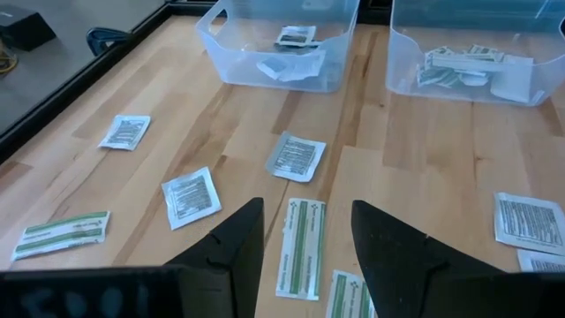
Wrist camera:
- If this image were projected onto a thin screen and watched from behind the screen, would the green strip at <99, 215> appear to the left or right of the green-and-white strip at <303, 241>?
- right
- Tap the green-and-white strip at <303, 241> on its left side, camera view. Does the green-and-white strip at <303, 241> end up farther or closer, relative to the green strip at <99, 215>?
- farther
